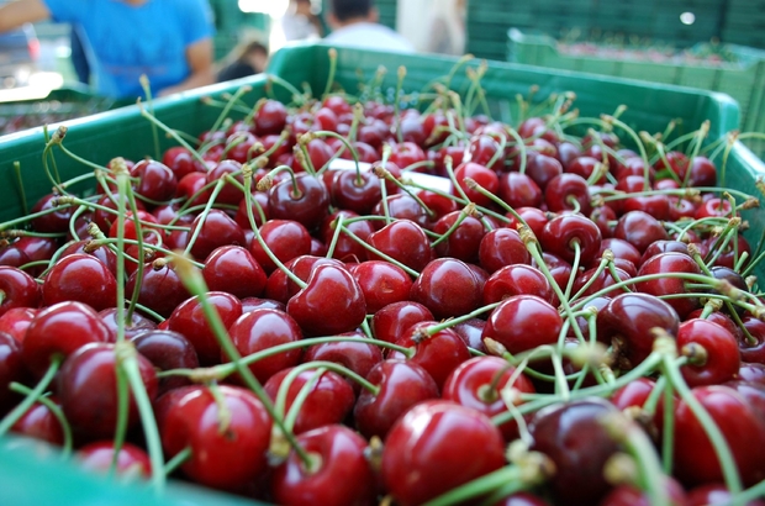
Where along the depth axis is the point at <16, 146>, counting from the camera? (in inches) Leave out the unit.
10.5

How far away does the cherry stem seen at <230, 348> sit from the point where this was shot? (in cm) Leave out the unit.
17.4

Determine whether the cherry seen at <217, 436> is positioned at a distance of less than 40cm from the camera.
Yes.

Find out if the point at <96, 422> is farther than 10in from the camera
No.

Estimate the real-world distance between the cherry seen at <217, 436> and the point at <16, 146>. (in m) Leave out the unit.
0.136

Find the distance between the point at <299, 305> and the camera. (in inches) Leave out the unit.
8.6

